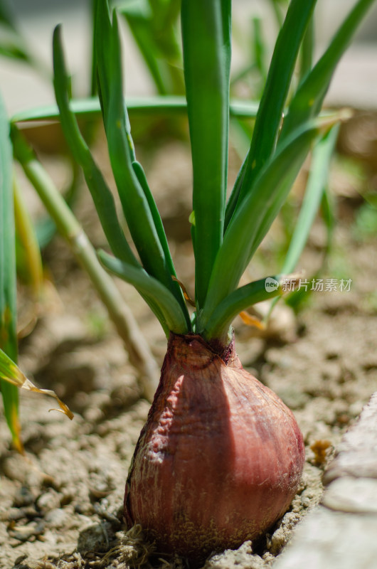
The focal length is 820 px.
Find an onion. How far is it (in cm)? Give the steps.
Location: (212, 456)
Opposite edges: (199, 560), (233, 343)
Apparent size = sqrt((233 - 199)^2 + (560 - 343)^2) = 220 px
Real size ≈ 8.1 cm
Depth = focal length * real size / apparent size = 820 * 8.1 / 220 = 30.2 cm
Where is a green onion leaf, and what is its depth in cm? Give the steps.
Location: (150, 291)
Opposite edges: (99, 251), (187, 327)
Apparent size = sqrt((187 - 99)^2 + (327 - 251)^2) = 116 px
Real size ≈ 4.1 cm
Depth = focal length * real size / apparent size = 820 * 4.1 / 116 = 29.0 cm
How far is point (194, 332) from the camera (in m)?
0.316
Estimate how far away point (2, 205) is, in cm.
36.0
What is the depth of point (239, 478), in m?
0.295
